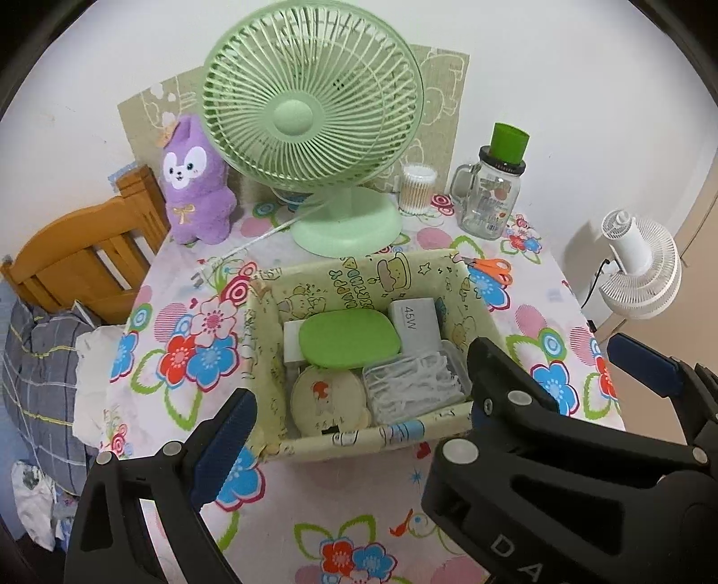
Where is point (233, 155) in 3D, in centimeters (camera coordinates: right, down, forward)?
(-13.6, -16.8, 23.4)

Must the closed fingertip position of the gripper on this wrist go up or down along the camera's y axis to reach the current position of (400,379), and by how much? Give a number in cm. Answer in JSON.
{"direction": "down", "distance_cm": 2.1}

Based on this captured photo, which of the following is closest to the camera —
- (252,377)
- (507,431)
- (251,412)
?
(507,431)

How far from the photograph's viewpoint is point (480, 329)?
0.216 meters

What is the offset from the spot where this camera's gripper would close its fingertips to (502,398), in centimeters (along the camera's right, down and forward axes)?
(3.8, -1.2, -6.5)

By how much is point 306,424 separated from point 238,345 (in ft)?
0.435

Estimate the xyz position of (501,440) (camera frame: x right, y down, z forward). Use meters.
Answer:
(0.033, 0.030, 0.055)

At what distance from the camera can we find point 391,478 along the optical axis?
22.3cm

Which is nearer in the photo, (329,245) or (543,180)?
(329,245)

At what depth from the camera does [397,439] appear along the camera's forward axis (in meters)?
0.158

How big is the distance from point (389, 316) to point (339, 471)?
0.160 meters

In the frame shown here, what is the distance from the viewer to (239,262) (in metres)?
0.375

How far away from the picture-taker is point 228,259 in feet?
1.246

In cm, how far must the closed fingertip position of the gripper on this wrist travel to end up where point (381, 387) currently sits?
10.3

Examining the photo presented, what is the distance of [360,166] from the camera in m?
0.243

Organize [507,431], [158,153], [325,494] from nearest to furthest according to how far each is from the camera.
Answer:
[507,431] < [325,494] < [158,153]

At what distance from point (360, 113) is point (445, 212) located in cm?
30.5

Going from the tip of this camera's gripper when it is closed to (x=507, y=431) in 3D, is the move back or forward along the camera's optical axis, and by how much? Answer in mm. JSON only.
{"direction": "back", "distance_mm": 74}

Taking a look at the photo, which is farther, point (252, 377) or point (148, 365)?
point (148, 365)

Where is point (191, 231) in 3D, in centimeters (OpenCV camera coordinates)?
(-27.8, -13.5, 37.3)

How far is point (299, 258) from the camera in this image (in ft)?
1.244

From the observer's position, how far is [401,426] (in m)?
0.160

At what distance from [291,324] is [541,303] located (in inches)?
13.35

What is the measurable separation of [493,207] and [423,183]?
0.377 ft

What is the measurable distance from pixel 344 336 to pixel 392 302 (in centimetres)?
5.9

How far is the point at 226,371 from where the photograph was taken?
0.281m

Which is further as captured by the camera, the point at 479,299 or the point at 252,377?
the point at 479,299
